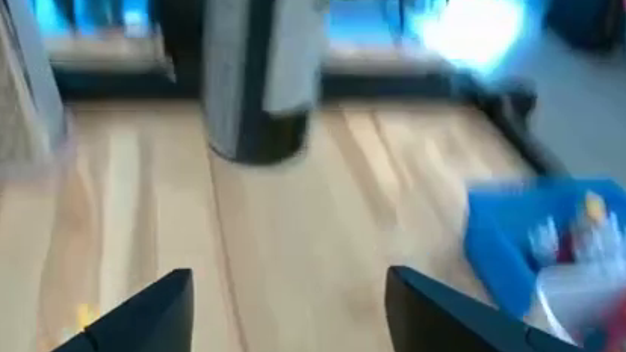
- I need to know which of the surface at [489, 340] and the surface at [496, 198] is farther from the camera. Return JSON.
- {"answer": "surface at [496, 198]"}
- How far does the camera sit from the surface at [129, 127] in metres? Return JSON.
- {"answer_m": 0.506}
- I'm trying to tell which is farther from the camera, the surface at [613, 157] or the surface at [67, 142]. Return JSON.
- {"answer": "surface at [613, 157]"}
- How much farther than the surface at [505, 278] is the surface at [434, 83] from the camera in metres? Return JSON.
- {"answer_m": 0.277}
